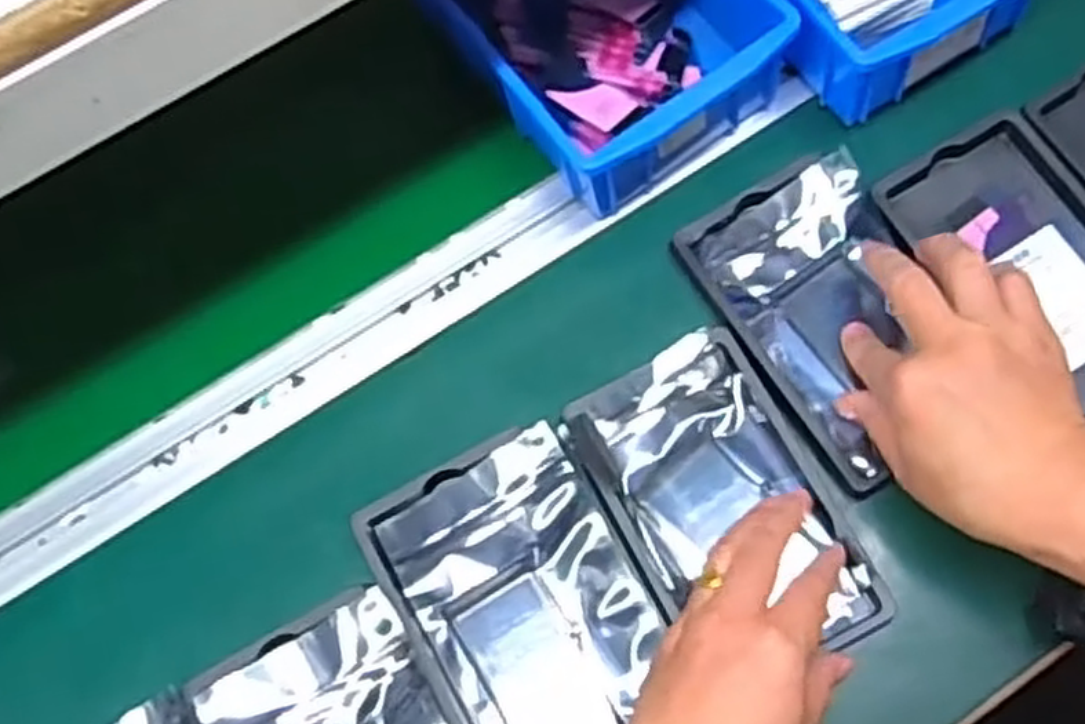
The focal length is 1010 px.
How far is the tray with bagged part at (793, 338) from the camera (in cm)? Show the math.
Endpoints: (728, 207), (889, 481)
True size ≈ 15.4 cm
Apparent size = √((889 − 728)² + (481 − 207)²) = 318 px
Distance = focal length × true size ÷ apparent size = 1010 × 15.4 ÷ 318 = 48.9 cm
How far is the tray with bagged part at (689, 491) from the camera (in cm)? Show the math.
Endpoints: (674, 342), (850, 648)
True size ≈ 16.4 cm
Apparent size = √((850 − 674)² + (648 − 342)²) = 353 px
Distance = focal length × true size ÷ apparent size = 1010 × 16.4 ÷ 353 = 46.9 cm
